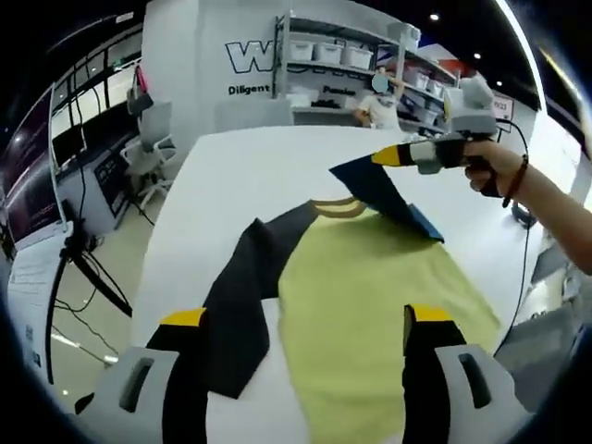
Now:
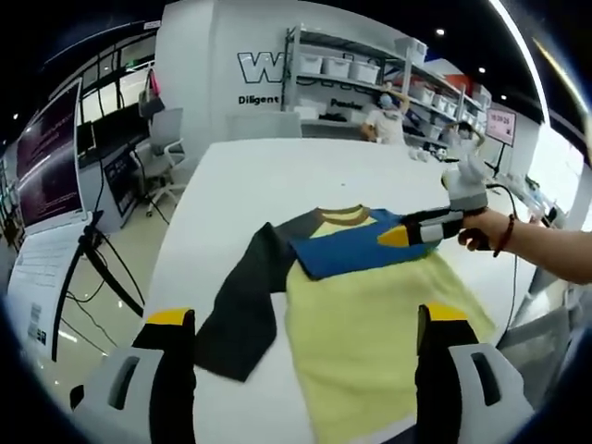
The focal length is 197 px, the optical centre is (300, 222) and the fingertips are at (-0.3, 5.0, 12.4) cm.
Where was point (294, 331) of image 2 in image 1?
[288, 341]
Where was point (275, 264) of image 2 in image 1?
[266, 265]
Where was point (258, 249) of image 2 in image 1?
[248, 249]
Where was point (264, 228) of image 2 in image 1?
[253, 224]
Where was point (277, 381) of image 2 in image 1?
[273, 396]
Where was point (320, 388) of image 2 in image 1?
[317, 402]
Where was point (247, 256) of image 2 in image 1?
[236, 257]
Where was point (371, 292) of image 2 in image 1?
[368, 292]
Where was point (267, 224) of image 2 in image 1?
[257, 220]
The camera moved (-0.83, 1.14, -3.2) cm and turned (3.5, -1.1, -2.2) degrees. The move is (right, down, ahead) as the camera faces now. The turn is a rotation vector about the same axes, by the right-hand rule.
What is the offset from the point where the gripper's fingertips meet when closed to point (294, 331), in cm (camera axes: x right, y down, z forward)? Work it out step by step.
Same point in image 1: (288, 341)
Lens distortion: too large to triangulate
Depth by eye ≈ 23.4 cm
Right of the camera ≈ -0.9 cm
Down from the camera ≈ 14.7 cm
From the fingertips = (right, down, depth) − fingertips = (-0.9, 14.7, 23.4) − (-0.3, 5.0, 12.4) = (-0.6, 9.7, 11.0) cm
Between the fingers? no
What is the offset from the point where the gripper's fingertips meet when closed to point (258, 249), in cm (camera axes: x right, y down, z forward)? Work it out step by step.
Same point in image 1: (248, 249)
Lens distortion: small
With the camera's turn undone = (248, 249) rotated by (-3.5, 1.1, 2.2) degrees = (250, 259)
Disparity in y = 259 − 249 = 10 px
Pixels from centre = 259 − 222 = 37 px
Depth = (focal length × move down − pixels from centre × move ahead) ÷ disparity = (197 × 1.14 − 37 × (-3.2)) ÷ 10 = (224.58 − (-118.4)) ÷ 10 = 342.98 ÷ 10 = 34.3 cm
Right of the camera ≈ -7.5 cm
Down from the camera ≈ 4.8 cm
From the fingertips = (right, down, depth) − fingertips = (-7.5, 4.8, 34.3) − (-0.3, 5.0, 12.4) = (-7.2, -0.2, 21.9) cm
Between the fingers? no
